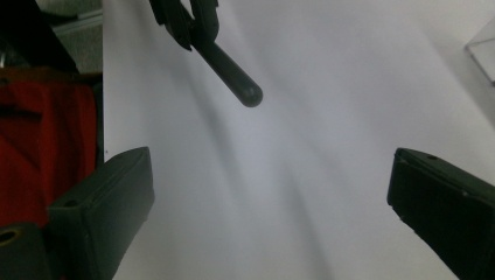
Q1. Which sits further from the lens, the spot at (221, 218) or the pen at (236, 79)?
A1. The spot at (221, 218).

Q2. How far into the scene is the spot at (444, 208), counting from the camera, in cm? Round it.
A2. 7 cm.

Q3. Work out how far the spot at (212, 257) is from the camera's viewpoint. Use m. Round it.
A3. 0.17 m.

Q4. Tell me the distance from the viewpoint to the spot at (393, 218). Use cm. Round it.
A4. 17 cm.

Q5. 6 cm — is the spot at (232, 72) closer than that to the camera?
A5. Nope.

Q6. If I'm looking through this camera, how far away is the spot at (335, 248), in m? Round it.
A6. 0.17 m.

